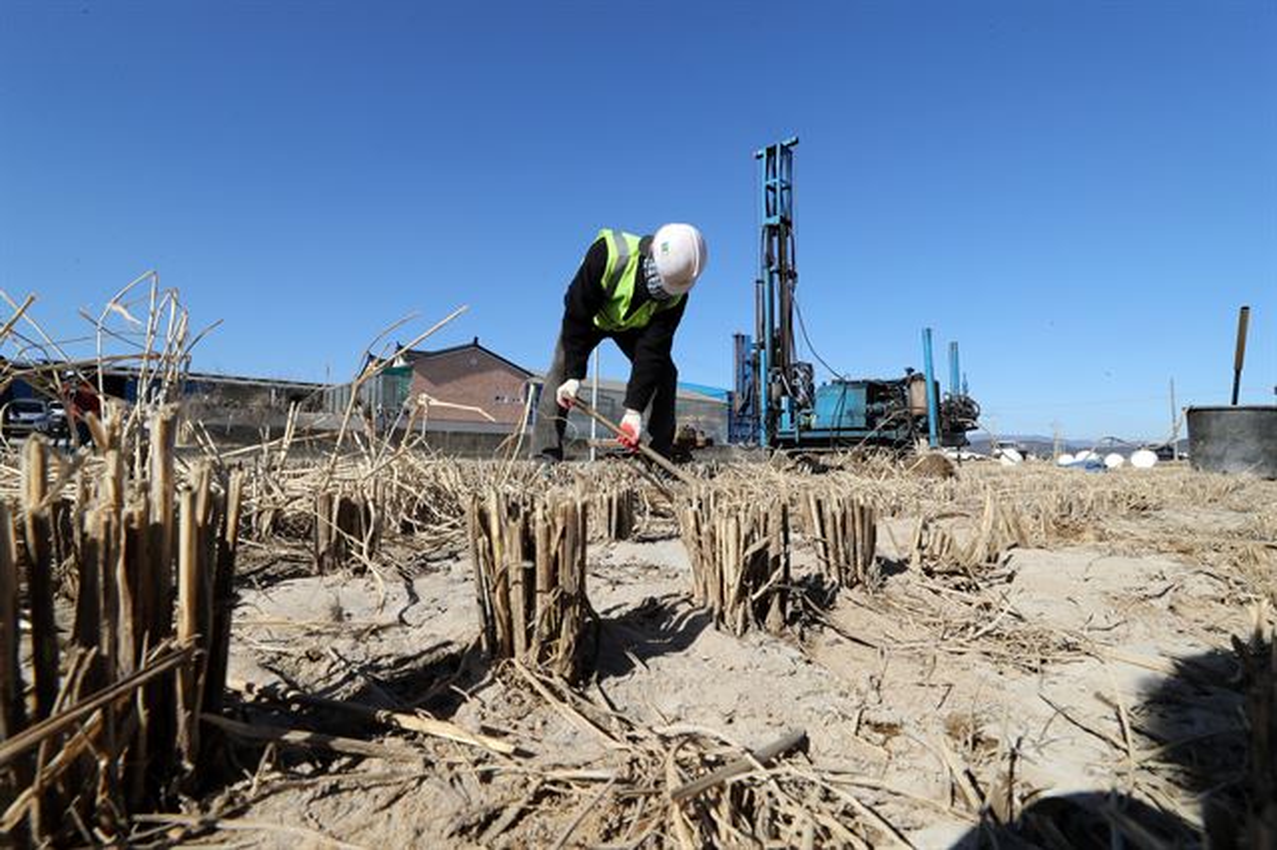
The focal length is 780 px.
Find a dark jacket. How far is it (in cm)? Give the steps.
Pixel: (629, 342)
Opposite edges: (577, 270), (655, 390)
Apparent size = √((655 − 577)² + (390 − 270)²) = 143 px
True size ≈ 59.7 cm
Depth = focal length × true size ÷ apparent size = 780 × 59.7 ÷ 143 = 325.6 cm
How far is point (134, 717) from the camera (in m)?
1.09
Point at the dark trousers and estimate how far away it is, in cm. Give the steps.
Pixel: (557, 414)
Opposite edges: (537, 410), (675, 398)
Apparent size = √((675 − 537)² + (410 − 398)²) = 139 px
True size ≈ 61.3 cm
Depth = focal length × true size ÷ apparent size = 780 × 61.3 ÷ 139 = 344.0 cm
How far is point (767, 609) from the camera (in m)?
1.69
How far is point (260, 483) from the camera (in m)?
2.13
